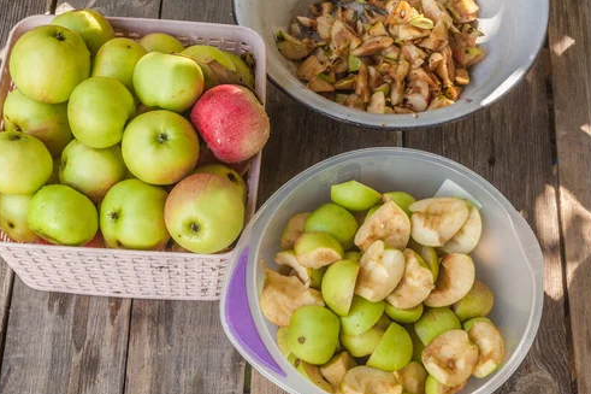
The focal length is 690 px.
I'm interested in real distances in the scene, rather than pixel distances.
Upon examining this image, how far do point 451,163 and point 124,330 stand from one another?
595 millimetres

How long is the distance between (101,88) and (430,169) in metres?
0.52

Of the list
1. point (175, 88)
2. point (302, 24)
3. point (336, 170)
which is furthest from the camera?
point (302, 24)

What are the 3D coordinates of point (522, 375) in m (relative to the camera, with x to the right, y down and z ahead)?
(0.37, 0.29, 1.14)

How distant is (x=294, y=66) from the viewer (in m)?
1.26

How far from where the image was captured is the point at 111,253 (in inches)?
36.3

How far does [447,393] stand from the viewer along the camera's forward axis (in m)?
0.96

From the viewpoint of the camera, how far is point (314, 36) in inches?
51.5

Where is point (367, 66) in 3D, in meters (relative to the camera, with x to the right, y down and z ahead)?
(0.13, -0.23, 1.25)

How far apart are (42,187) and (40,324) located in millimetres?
310

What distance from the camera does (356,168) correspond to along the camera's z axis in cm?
111

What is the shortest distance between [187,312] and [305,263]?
0.85ft

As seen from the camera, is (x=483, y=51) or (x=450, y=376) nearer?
(x=450, y=376)

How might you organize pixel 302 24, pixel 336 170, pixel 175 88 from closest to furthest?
pixel 175 88 → pixel 336 170 → pixel 302 24

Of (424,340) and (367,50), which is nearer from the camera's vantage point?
(424,340)

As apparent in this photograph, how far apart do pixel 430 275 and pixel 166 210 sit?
0.38 metres

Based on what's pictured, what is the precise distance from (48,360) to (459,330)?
643mm

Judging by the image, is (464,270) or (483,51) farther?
(483,51)

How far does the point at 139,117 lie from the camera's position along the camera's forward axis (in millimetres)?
906

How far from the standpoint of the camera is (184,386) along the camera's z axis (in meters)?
1.10

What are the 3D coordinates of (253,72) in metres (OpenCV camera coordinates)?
(-0.07, -0.20, 1.11)

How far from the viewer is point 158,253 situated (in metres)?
0.92

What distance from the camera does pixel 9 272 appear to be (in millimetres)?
1155
